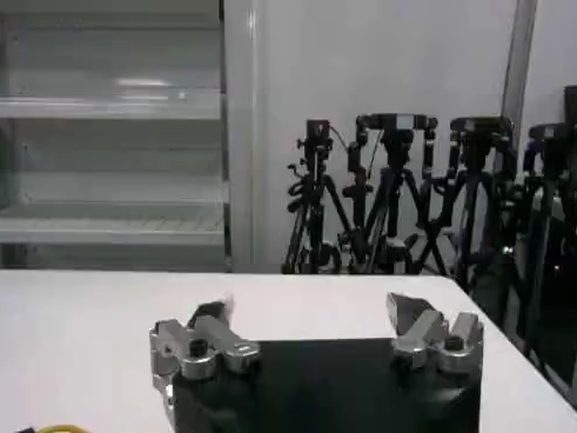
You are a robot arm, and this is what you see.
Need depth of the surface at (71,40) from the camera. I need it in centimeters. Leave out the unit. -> 144.9
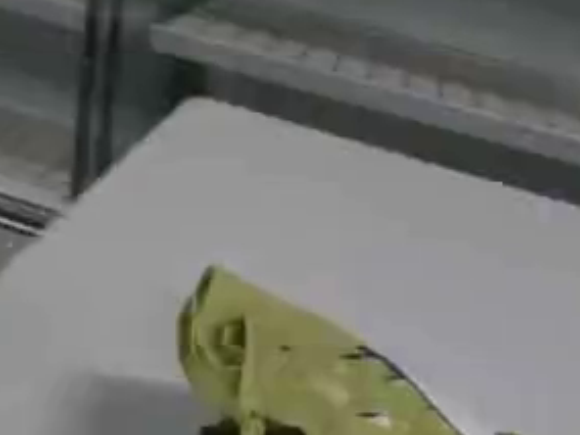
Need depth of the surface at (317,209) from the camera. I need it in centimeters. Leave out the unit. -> 50.3
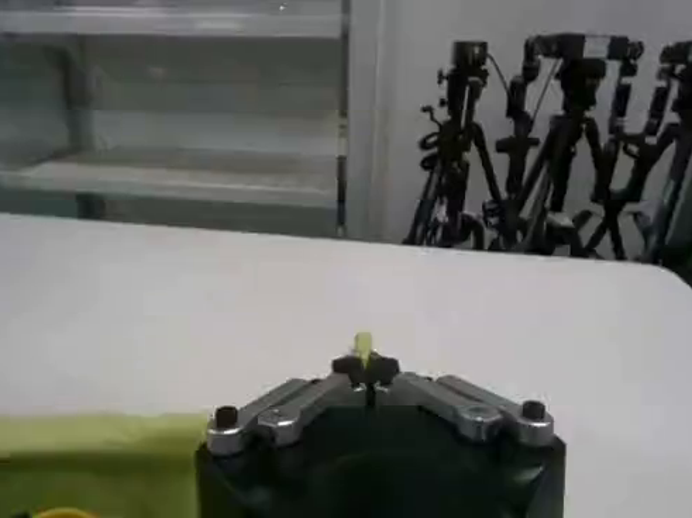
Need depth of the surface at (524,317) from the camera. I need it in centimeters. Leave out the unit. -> 44.1
